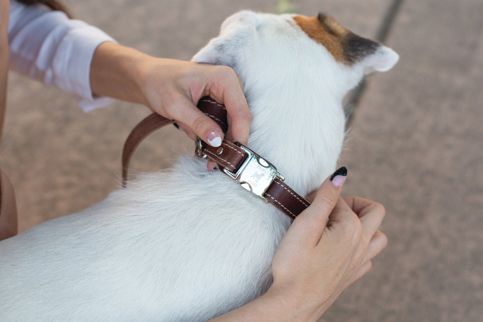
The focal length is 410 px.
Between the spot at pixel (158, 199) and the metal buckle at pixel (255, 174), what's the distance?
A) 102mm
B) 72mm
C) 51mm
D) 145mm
A
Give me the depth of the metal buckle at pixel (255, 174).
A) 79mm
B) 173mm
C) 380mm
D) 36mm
C
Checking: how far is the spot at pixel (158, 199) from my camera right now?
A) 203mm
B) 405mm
B
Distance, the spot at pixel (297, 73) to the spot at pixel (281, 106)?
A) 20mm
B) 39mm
B
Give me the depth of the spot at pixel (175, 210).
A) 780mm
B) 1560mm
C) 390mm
C
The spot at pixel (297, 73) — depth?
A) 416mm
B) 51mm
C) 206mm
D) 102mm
A
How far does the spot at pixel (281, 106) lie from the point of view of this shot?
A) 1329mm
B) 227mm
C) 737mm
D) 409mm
D
